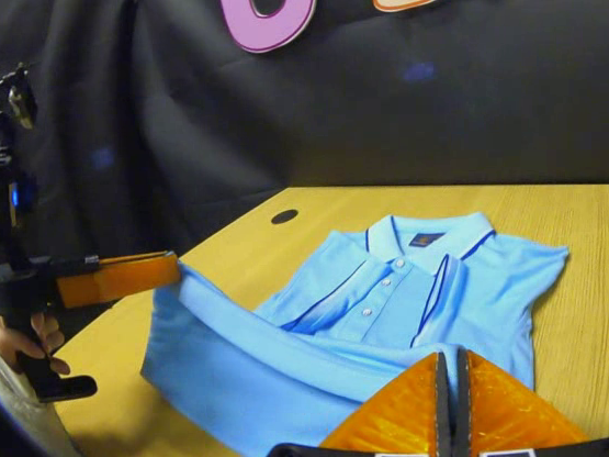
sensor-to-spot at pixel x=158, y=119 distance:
0.902 m
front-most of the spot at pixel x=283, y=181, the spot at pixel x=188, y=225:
the spot at pixel x=283, y=181
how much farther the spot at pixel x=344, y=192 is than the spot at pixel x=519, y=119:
0.271 m
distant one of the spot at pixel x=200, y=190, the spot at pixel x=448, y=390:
the spot at pixel x=200, y=190
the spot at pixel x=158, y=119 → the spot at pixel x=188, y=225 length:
0.356 m
